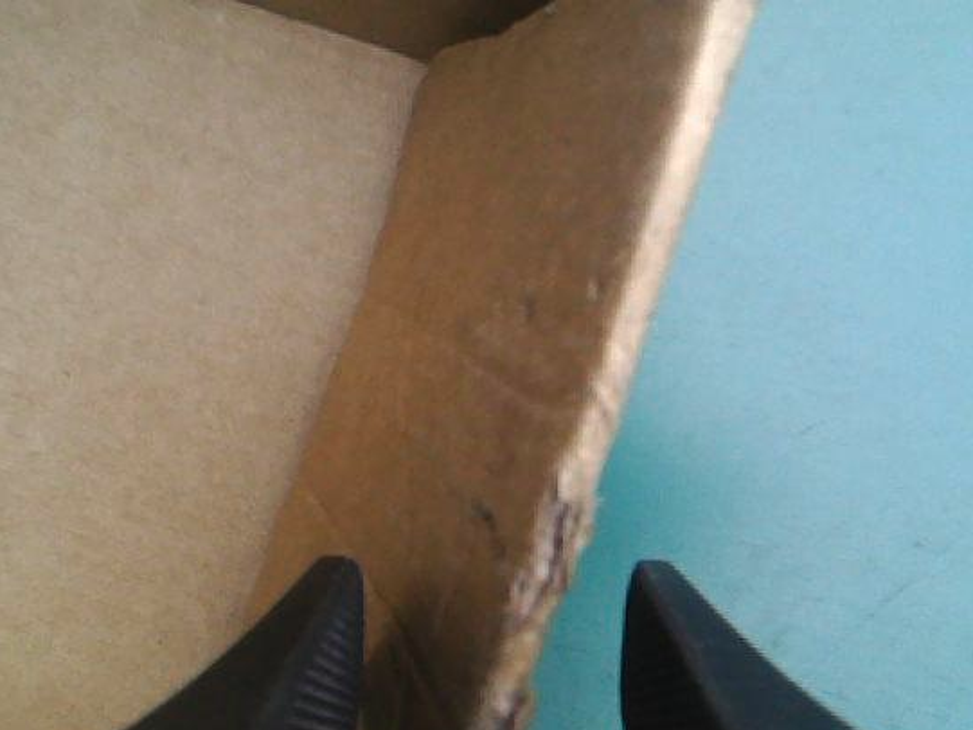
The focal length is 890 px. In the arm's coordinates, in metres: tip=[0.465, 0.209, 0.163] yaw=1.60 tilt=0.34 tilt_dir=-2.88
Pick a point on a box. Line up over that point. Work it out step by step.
Box: at (283, 288)
Where the gripper would land: (493, 623)
Gap right in the image: about -0.049 m
Gap up in the image: about 0.050 m
Image right, in the arm's axes = (cos(yaw), sin(yaw)) = (cos(1.60), sin(1.60)) = (-0.029, 1.000)
Image up, in the arm's axes = (-sin(yaw), cos(yaw)) = (-1.000, -0.029)
Move = gap right * image right + gap up * image up = -0.049 * (-0.029, 1.000) + 0.050 * (-1.000, -0.029) = (-0.049, -0.050) m
Goal = tip + move = (0.465, 0.209) + (-0.049, -0.050) = (0.416, 0.159) m
Distance to move = sqrt((-0.049)^2 + (-0.050)^2) = 0.070 m
Already lined up (within 0.02 m)? 0.070 >= 0.02, so no
